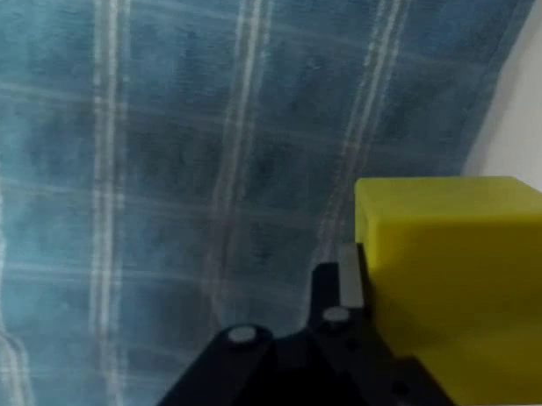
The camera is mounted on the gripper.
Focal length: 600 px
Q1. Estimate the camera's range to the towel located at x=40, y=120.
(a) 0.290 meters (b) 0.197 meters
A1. (a) 0.290 meters

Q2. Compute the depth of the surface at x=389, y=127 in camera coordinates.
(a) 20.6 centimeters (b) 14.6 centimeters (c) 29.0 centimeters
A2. (c) 29.0 centimeters

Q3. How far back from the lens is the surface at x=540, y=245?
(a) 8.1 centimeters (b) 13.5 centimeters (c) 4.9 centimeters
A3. (b) 13.5 centimeters

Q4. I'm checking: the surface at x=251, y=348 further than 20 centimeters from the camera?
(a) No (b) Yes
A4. (a) No

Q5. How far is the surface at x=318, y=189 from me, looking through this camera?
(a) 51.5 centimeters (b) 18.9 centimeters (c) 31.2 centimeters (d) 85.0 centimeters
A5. (c) 31.2 centimeters

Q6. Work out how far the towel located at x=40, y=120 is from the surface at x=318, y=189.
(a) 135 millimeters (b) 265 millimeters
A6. (a) 135 millimeters

